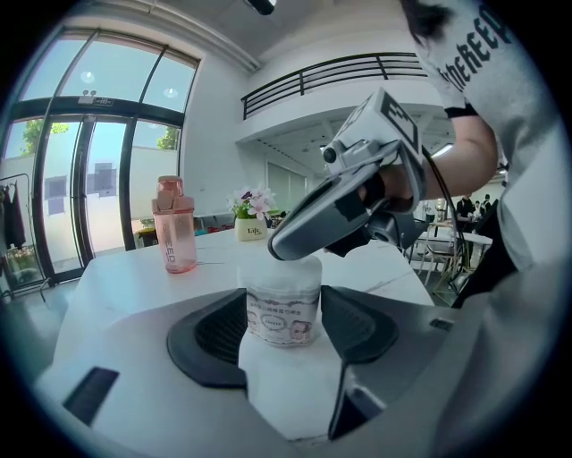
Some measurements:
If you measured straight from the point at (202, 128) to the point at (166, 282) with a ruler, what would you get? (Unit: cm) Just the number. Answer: 300.2
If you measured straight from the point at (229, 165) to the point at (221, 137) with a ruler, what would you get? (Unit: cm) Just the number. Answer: 62.0
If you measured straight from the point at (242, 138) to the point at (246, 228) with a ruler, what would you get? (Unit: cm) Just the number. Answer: 299.5
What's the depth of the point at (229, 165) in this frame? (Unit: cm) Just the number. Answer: 266.8
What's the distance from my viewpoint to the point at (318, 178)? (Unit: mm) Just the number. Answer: 5884
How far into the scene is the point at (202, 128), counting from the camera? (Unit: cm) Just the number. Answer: 201.5
